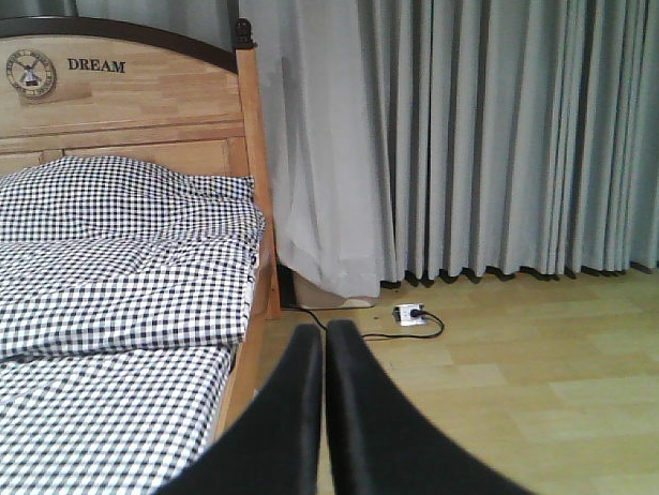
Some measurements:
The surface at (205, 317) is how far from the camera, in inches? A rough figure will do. 42 inches.
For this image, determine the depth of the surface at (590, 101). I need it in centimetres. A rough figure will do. 211 centimetres.
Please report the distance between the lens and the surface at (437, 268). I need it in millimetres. 2324 millimetres.
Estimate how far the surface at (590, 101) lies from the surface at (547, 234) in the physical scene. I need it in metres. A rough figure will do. 0.56 metres.
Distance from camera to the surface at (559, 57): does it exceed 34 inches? Yes.
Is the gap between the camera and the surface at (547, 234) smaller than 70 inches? No.
